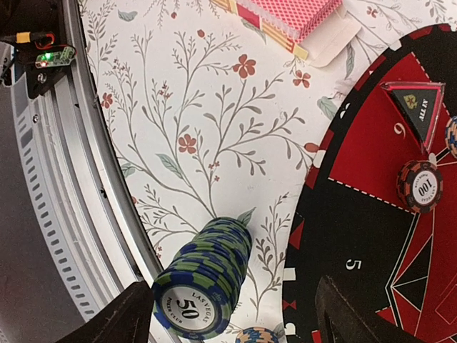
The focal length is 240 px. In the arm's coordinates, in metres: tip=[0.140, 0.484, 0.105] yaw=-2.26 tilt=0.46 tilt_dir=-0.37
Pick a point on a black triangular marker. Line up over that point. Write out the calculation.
Black triangular marker: at (418, 100)
Spot straight below the gripper: (237, 280)
Gap right in the image ≈ 0.145 m
Gap up in the image ≈ 0.105 m
Image right, in the arm's axes = (cos(yaw), sin(yaw)) = (cos(-2.26), sin(-2.26)) = (-0.636, -0.772)
Image up, in the arm's axes = (-sin(yaw), cos(yaw)) = (0.772, -0.636)
Move = gap right × image right + gap up × image up = 0.145 × (-0.636, -0.772) + 0.105 × (0.772, -0.636) = (-0.011, -0.179) m
New position = tip + move = (0.140, 0.484) + (-0.011, -0.179) = (0.129, 0.305) m
Length of the move = √((-0.011)² + (-0.179)²) = 0.179 m
Lined up before the move (within 0.02 m)? 0.179 ≥ 0.02, so no
